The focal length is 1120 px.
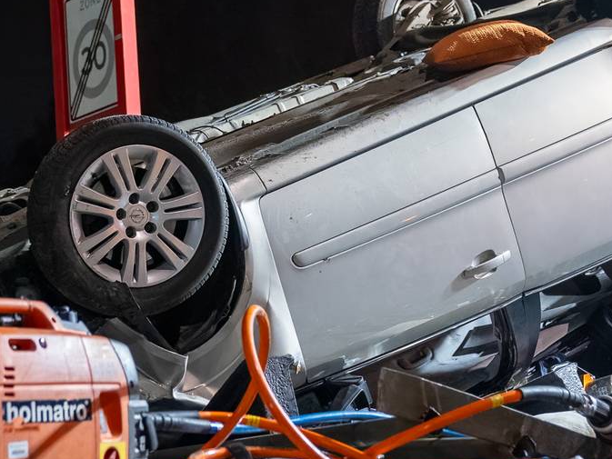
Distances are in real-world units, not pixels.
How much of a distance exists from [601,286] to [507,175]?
1.19 m

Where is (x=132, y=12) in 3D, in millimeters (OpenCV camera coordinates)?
(-1007, -1259, 6483)

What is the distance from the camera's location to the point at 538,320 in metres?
5.18

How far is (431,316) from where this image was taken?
15.3 ft

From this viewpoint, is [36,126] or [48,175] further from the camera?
[36,126]

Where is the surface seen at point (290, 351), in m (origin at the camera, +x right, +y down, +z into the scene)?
(-0.06, 0.47, 4.33)

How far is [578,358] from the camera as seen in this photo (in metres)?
5.92

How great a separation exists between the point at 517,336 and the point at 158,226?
191cm

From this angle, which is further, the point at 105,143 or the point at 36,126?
the point at 36,126

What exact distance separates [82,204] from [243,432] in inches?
39.9

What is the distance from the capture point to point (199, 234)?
408 centimetres

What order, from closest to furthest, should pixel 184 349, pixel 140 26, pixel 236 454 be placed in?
pixel 236 454, pixel 184 349, pixel 140 26

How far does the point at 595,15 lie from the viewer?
5.18 meters

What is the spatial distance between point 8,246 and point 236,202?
875 mm

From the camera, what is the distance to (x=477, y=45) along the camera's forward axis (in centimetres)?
482

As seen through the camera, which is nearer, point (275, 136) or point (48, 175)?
point (48, 175)

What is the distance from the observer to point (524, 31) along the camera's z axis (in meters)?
4.82

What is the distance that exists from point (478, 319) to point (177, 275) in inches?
62.8

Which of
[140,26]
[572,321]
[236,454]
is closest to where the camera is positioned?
[236,454]

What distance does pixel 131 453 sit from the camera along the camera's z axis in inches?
126

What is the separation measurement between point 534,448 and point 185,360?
51.5 inches

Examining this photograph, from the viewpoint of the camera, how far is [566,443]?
3.90 meters

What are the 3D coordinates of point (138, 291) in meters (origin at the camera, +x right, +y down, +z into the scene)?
(-0.60, 0.22, 4.01)
